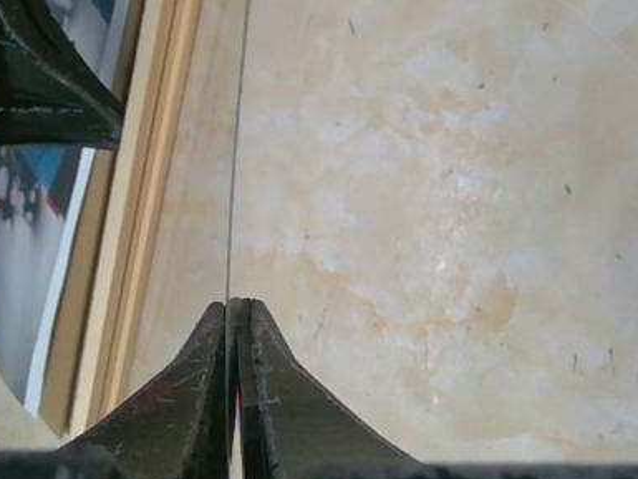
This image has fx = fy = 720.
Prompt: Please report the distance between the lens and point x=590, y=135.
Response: 23.2 centimeters

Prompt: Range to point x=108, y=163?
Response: 41.4 centimeters

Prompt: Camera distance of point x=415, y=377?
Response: 27.7 centimeters

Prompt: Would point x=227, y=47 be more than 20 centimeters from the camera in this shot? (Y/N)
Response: Y

